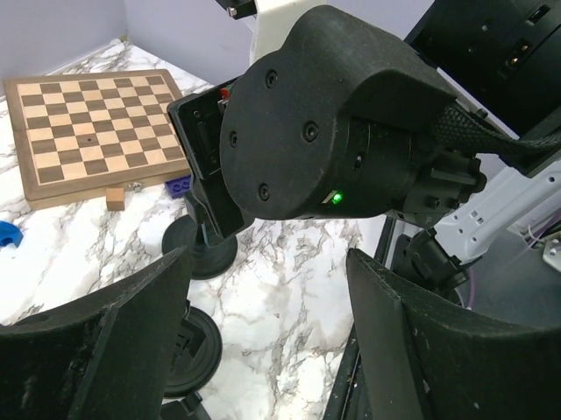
- Next: the surface at x=447, y=209 or the surface at x=384, y=362, which is closer to the camera?
= surface at x=384, y=362
- Next: the surface at x=24, y=121 or the surface at x=166, y=306, which is closer to the camera?
= surface at x=166, y=306
- Next: the surface at x=528, y=13 or the surface at x=449, y=210, which is closer to the camera?
= surface at x=528, y=13
- The surface at x=78, y=126 closer than 1 metre to the lens? True or false?
= True
- What's the length of the vector from the surface at x=384, y=362 to the surface at x=528, y=13? (in m)
= 0.132
- What is the distance between the surface at x=166, y=306 and the surface at x=447, y=209, measured point to point? (in m)
= 0.144
